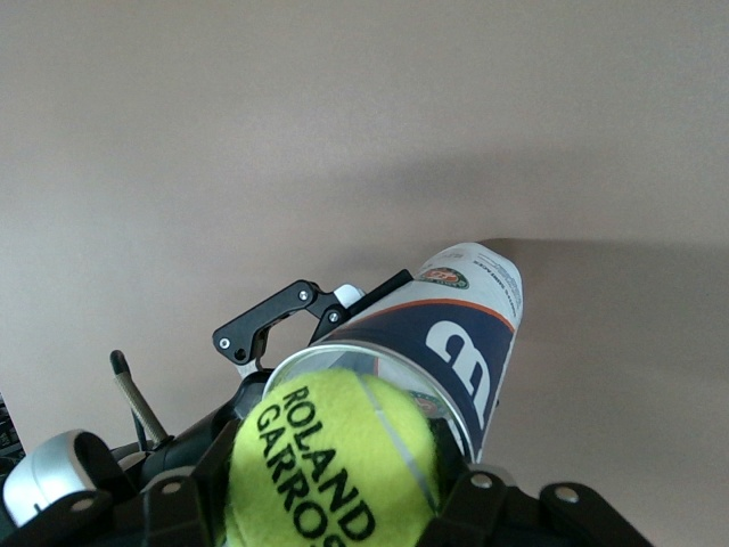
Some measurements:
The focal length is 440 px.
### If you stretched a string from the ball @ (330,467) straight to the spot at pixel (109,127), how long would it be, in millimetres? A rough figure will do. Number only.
532

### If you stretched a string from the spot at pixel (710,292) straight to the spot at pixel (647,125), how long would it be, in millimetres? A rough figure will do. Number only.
104

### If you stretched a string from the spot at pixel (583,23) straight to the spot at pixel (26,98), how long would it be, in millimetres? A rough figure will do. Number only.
667

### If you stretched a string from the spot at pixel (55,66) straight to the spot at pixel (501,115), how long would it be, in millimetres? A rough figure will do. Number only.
537

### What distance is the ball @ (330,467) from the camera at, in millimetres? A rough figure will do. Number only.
108

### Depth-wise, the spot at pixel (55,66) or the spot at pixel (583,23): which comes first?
spot at pixel (583,23)

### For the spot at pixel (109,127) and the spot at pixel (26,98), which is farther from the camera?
spot at pixel (26,98)

